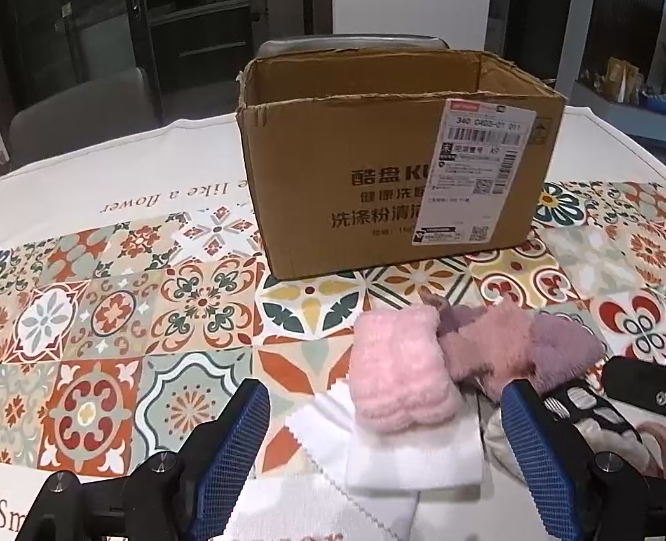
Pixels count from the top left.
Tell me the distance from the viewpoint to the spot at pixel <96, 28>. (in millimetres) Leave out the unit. 2151
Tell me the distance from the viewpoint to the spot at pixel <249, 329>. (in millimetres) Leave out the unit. 288
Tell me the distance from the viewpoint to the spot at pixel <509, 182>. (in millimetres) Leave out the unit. 278
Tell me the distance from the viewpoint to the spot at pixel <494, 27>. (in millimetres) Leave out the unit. 2862
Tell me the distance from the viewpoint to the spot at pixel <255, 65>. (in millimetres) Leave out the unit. 314
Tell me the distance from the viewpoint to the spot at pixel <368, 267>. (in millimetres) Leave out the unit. 324
